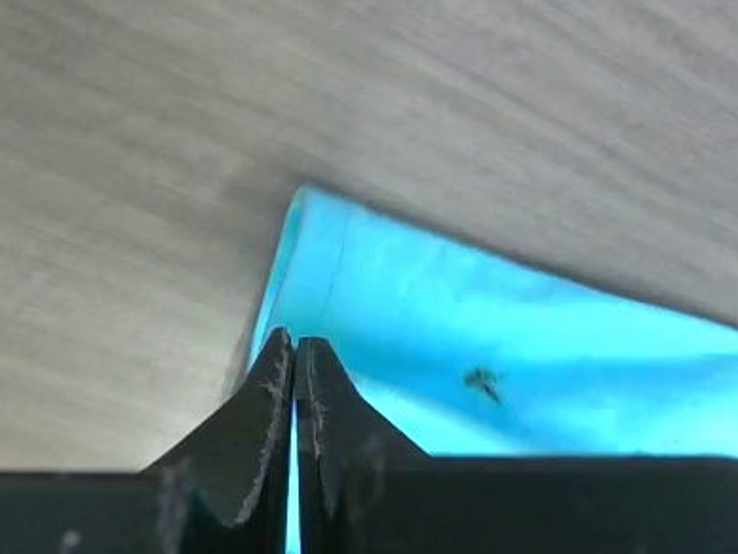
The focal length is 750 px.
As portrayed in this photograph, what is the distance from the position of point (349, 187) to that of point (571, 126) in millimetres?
66

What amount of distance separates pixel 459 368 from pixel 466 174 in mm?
56

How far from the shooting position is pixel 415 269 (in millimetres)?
207

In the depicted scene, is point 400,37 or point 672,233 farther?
point 672,233

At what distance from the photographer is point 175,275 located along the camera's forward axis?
0.626 ft

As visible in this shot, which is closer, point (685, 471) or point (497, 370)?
point (685, 471)

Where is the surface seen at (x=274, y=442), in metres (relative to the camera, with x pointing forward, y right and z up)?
(0.091, -0.012, -0.020)

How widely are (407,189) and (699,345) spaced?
111 mm

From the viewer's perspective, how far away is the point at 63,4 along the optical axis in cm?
16.6

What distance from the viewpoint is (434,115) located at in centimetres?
20.0

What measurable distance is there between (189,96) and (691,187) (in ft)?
0.494

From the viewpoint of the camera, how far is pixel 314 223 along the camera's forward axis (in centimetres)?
19.7

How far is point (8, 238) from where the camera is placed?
0.577 feet

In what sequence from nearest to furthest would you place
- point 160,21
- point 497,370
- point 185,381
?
1. point 160,21
2. point 185,381
3. point 497,370

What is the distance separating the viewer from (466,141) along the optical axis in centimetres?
20.5

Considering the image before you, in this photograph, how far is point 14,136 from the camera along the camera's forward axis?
17.0cm

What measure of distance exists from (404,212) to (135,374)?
0.084m

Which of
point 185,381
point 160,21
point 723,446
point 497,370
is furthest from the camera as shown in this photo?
point 723,446

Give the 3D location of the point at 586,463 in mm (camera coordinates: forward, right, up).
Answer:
(35, 10, -8)

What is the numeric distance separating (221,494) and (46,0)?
138mm

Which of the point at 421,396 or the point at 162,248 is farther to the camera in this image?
the point at 421,396

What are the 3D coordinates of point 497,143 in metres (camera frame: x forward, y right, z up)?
(0.208, 0.035, 0.037)

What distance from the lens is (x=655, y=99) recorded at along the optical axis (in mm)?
219
